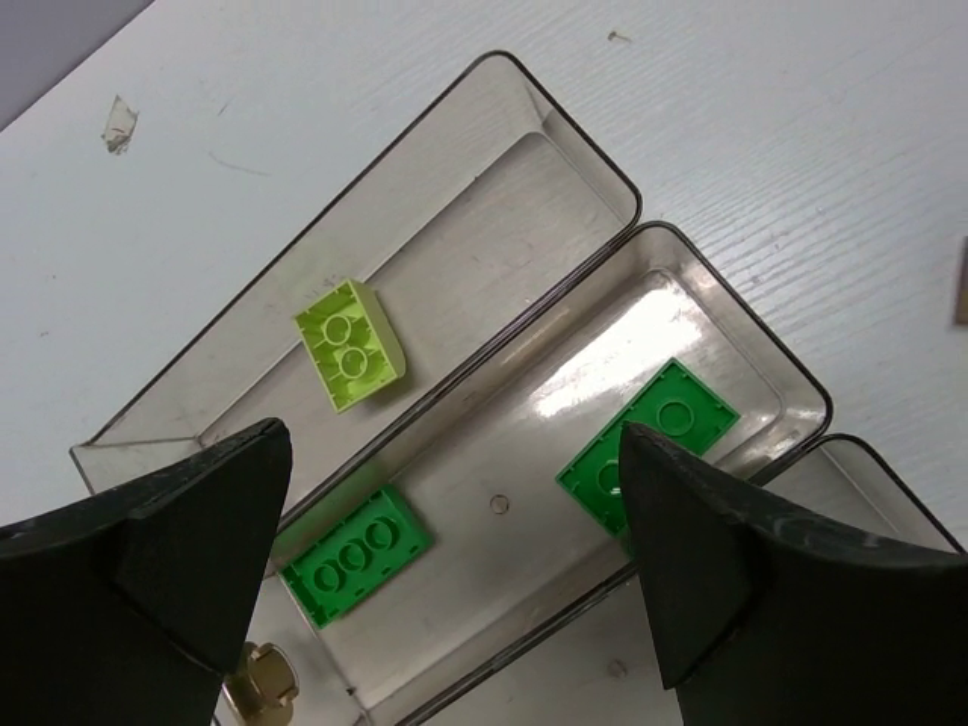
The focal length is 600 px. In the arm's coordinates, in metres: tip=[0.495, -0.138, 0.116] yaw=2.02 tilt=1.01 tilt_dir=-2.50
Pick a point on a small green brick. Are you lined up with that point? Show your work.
Small green brick: pixel (381, 537)
Going straight down, the gripper lands at: (532, 432)
Offset right in the picture ~ -0.064 m
Offset up in the picture ~ -0.046 m
Picture right, in the arm's axes = (cos(yaw), sin(yaw)) = (cos(2.02), sin(2.02)) = (-0.434, 0.901)
Picture up, in the arm's axes = (-sin(yaw), cos(yaw)) = (-0.901, -0.434)
Move = offset right * picture right + offset up * picture up = -0.064 * (-0.434, 0.901) + (-0.046) * (-0.901, -0.434) = (0.069, -0.038) m
Target = tip + move = (0.495, -0.138) + (0.069, -0.038) = (0.564, -0.176) m
Length of the move = sqrt(0.069**2 + (-0.038)**2) = 0.079 m
Lined up (within 0.02 m)? 0.079 >= 0.02, so no
